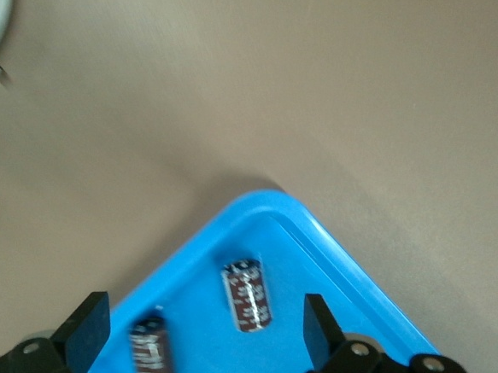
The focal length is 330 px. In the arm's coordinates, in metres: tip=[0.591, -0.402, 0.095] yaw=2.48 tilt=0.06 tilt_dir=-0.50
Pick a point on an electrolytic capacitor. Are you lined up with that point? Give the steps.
Electrolytic capacitor: pixel (243, 276)
Where the gripper would land: (222, 252)
Offset right in the picture: about 0.016 m
Offset up in the picture: about -0.008 m
Picture right, in the arm's axes = (cos(yaw), sin(yaw)) = (cos(2.48), sin(2.48)) = (-0.789, 0.614)
Picture up, in the arm's axes = (-sin(yaw), cos(yaw)) = (-0.614, -0.789)
Move = offset right * picture right + offset up * picture up = 0.016 * (-0.789, 0.614) + (-0.008) * (-0.614, -0.789) = (-0.008, 0.016) m
Target = tip + move = (0.591, -0.402) + (-0.008, 0.016) = (0.583, -0.386) m
Length of the move = sqrt((-0.008)^2 + 0.016^2) = 0.018 m
Lined up (within 0.02 m)? 0.018 < 0.02, so yes
